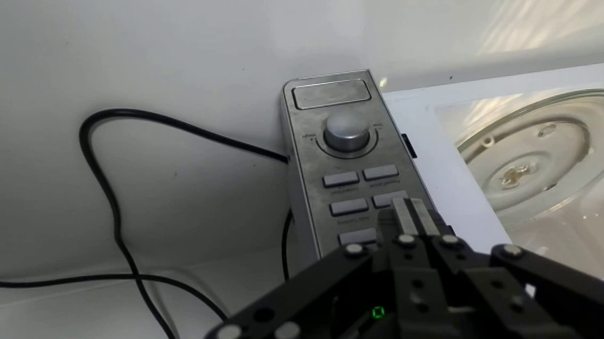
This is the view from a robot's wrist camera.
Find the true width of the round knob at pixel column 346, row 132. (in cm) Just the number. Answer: 3.2
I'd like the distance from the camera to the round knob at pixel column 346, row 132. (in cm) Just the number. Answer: 25.0
